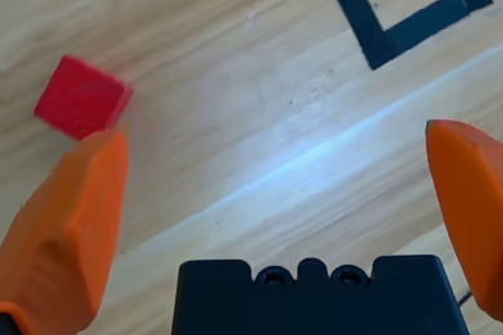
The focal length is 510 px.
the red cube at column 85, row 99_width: 0.043m
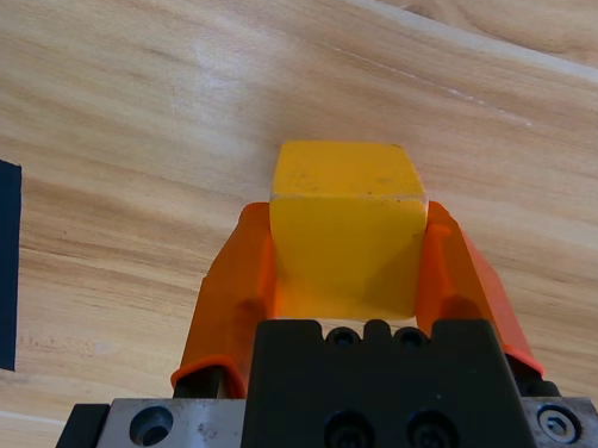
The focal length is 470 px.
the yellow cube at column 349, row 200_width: 0.040m
